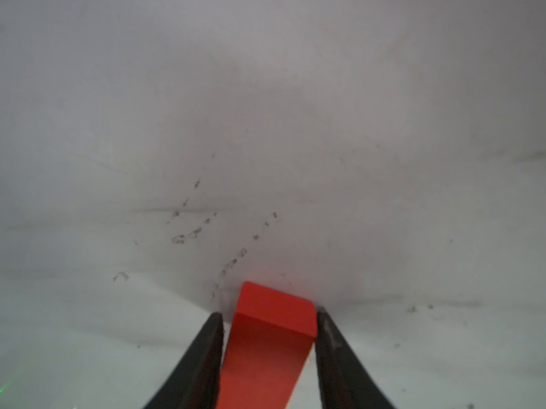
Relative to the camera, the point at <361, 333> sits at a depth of ten centimetres.
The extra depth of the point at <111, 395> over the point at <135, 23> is seven centimetres.
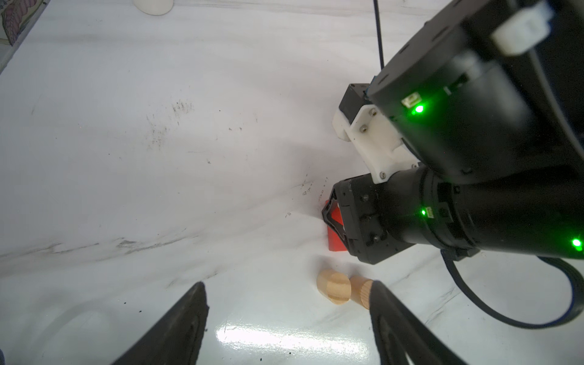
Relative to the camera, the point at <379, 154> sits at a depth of eighteen centimetres.
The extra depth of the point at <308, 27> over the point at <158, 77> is eight centimetres.
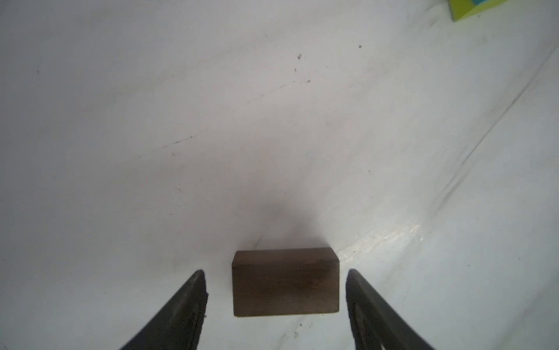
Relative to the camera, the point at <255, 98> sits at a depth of eleven centimetres.
